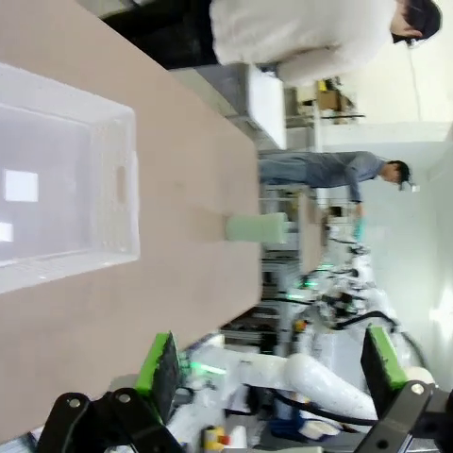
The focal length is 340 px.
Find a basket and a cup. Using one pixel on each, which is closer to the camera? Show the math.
Basket: at (125, 123), depth ~ 43.5 cm
Cup: at (256, 227), depth ~ 93.6 cm
Comparison: 43.5 < 93.6
Closer to the camera: basket
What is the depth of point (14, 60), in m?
0.298
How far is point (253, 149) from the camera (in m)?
1.174
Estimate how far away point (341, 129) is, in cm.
435.1
